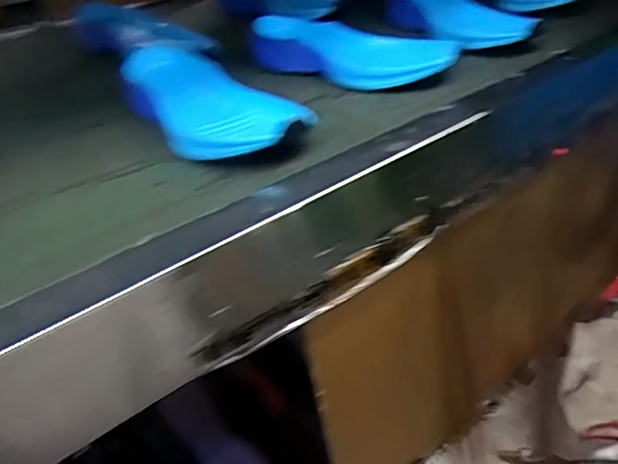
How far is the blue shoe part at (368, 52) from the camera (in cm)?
56.5
